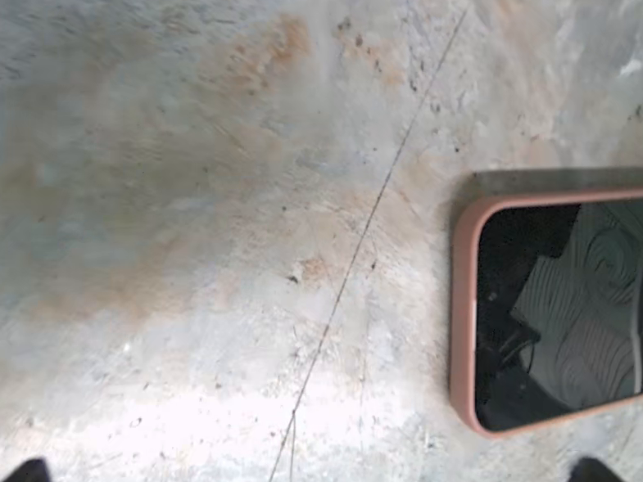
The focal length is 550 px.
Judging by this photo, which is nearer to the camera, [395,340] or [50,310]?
[50,310]

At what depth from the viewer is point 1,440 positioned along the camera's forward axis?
0.466ft

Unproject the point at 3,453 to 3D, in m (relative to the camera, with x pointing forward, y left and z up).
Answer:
(0.143, 0.080, -0.049)

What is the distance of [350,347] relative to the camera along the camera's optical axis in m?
0.178

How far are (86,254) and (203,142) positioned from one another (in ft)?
0.132

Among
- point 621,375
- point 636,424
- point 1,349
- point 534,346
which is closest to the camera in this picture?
point 1,349

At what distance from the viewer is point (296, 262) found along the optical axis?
0.541ft

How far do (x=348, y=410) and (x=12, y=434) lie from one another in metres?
0.094

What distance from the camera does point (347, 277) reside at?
0.567ft

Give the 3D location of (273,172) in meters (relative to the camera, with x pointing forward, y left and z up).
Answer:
(0.157, 0.014, 0.019)

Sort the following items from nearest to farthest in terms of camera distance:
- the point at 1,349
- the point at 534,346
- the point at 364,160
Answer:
1. the point at 1,349
2. the point at 364,160
3. the point at 534,346

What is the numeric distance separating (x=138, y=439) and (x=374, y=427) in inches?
2.89

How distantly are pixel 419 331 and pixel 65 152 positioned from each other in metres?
0.119

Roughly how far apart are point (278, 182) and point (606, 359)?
13.9 cm

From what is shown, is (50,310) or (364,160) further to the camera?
(364,160)

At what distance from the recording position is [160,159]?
0.473 feet

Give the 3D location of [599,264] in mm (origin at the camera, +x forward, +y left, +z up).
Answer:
(203, -99, -7)

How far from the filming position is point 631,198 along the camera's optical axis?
0.202 metres

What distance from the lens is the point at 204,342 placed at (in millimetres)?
158

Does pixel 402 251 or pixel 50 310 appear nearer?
pixel 50 310

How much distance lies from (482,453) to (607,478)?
123mm

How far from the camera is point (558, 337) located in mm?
198

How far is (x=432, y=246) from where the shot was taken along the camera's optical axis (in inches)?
7.22
